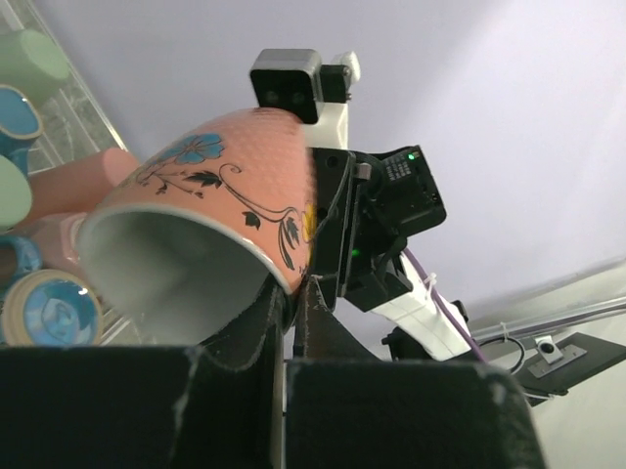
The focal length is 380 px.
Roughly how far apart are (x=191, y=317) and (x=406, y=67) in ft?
2.107

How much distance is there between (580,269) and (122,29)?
1074 millimetres

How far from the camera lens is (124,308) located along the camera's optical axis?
0.153m

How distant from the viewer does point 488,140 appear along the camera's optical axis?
732 mm

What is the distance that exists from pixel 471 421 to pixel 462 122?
77.1cm

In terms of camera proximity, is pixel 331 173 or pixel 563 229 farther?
pixel 563 229

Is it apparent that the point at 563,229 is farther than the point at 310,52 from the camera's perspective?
Yes

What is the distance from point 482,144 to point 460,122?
65 mm

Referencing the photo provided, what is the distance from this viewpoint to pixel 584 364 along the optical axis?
2.442 ft

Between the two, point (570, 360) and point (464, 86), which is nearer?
point (464, 86)

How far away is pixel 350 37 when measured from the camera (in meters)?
0.648

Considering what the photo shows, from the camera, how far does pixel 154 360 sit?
3.4 cm

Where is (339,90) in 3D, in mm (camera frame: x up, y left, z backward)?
(94, -18, -244)

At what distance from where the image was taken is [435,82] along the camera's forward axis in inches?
26.84

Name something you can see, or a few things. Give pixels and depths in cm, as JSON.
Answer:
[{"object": "salmon cup", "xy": [230, 186], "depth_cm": 12.7}, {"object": "green cup", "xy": [29, 59], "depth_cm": 37.0}]

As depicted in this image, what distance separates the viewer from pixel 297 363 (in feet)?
0.112

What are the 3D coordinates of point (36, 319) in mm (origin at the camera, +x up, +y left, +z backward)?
(-62, 204, -281)

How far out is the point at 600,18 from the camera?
63.3 cm
